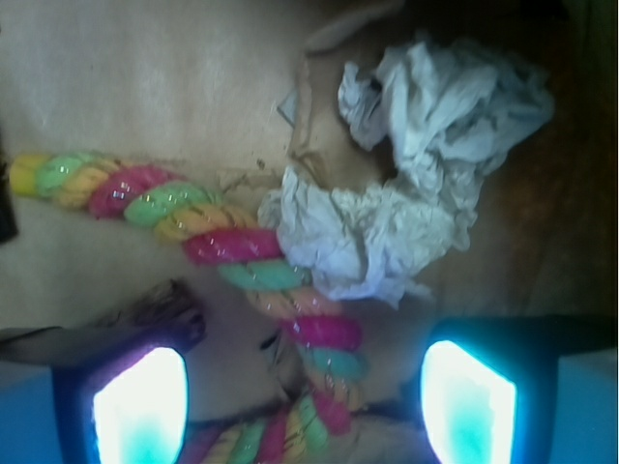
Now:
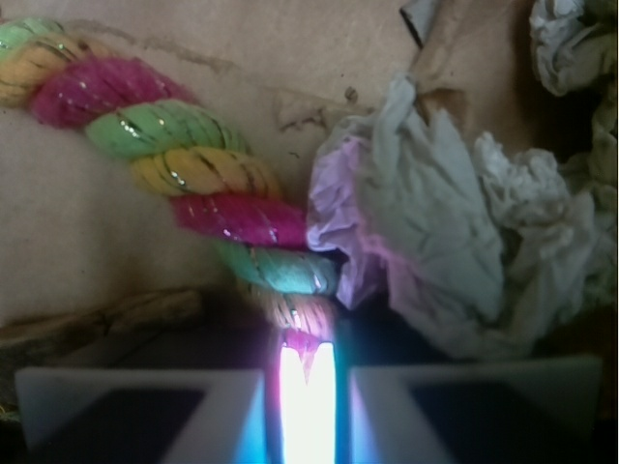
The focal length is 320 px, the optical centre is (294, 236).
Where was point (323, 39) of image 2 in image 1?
[236, 135]
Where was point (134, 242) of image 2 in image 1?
[144, 281]
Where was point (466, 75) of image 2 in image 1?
[325, 137]
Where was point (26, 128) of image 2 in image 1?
[60, 223]
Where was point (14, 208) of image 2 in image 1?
[57, 276]
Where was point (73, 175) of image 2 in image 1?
[96, 247]
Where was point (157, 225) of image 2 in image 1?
[157, 267]
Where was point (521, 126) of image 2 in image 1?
[368, 157]
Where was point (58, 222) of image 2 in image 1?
[90, 280]
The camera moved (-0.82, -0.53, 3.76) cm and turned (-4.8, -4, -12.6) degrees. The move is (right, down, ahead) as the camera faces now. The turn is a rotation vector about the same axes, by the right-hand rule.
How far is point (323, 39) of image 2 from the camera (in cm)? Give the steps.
Match in image 1: (236, 135)
Lens distortion: too large to triangulate
Depth ≈ 5.6 cm
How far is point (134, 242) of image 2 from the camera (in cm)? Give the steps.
Match in image 1: (144, 281)
Lens distortion: small
Corrected for the turn = (144, 281) rotated by (4.8, 4, 12.6) degrees = (168, 223)
Disparity in x = 168 - 134 = 34 px
Pixels from centre = 168 - 294 = -126 px
Depth = (focal length · move right - pixels from centre · move ahead) / disparity = (320 · (-0.82) - (-126) · 3.76) / 34 = (-262.4 - (-473.76)) / 34 = 211.36 / 34 = 6.2 cm
